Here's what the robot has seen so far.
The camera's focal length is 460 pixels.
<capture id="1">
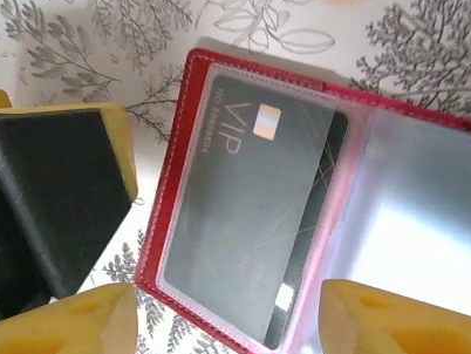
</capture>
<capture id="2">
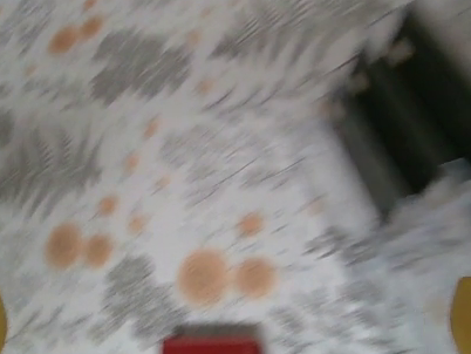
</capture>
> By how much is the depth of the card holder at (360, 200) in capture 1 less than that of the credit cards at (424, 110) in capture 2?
0.074 m
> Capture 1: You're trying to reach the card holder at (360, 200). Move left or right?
Right
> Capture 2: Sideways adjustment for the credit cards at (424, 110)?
0.099 m to the right
